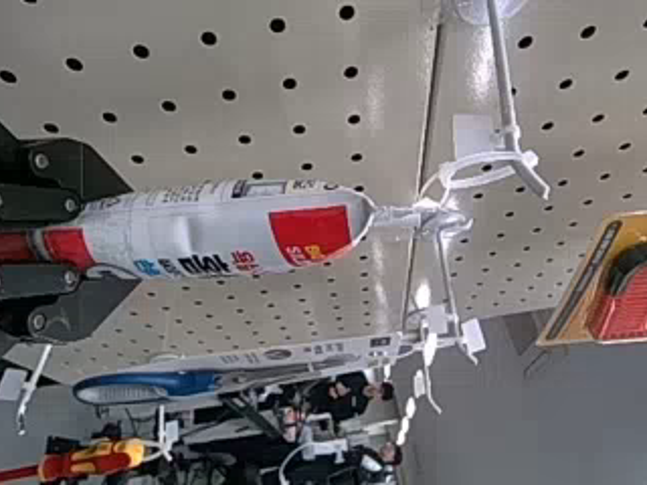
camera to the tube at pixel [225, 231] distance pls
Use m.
Around 0.113 meters
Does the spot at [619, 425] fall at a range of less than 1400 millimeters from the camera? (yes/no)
No
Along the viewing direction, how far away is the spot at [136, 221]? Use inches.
Around 4.6 inches
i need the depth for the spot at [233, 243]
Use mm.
Around 113 millimeters
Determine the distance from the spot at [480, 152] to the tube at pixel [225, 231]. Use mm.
Around 85 millimeters
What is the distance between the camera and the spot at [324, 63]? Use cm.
Around 19.8 centimeters
